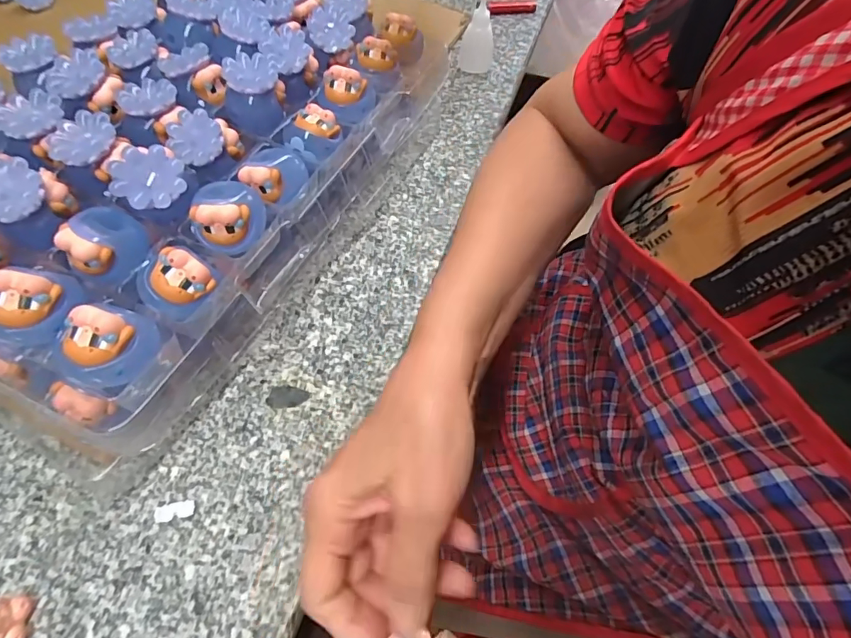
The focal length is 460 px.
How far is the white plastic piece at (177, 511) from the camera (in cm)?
25.8
